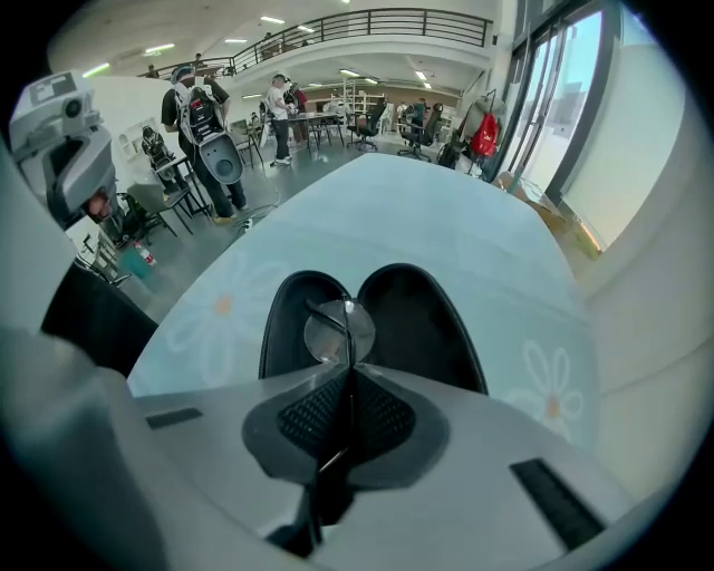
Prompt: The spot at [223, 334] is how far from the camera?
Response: roughly 13.5 cm

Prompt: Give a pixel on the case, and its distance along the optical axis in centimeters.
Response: [418, 323], 12.1 cm

